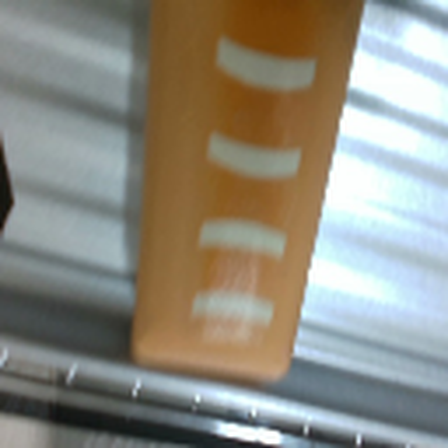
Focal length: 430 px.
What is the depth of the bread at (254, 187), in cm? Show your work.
Actual size ≈ 4.3 cm
Edge pixels: (145, 181), (323, 191)
Size in the image = √((323 - 145)² + (191 - 181)²) = 178 px
Distance from the camera = focal length × actual size / size in the image = 430 × 4.3 / 178 = 10.4 cm
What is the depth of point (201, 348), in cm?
11.4
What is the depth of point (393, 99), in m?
0.12
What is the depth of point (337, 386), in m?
0.15
